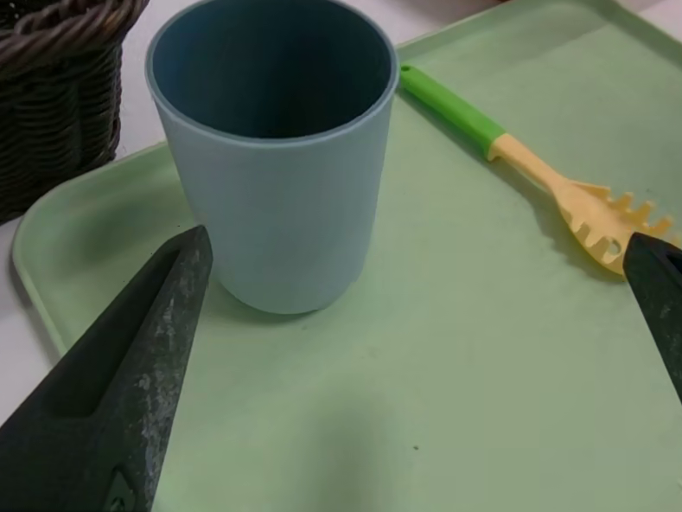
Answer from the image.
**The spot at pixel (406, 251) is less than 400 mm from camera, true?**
Yes

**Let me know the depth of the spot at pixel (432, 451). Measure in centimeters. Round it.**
Approx. 20 cm

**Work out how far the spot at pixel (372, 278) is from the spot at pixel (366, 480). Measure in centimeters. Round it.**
Approx. 8 cm

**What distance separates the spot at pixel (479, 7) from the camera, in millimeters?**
Approx. 371 mm

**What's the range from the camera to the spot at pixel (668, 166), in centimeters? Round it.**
Approx. 29 cm

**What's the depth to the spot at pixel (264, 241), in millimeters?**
Approx. 179 mm

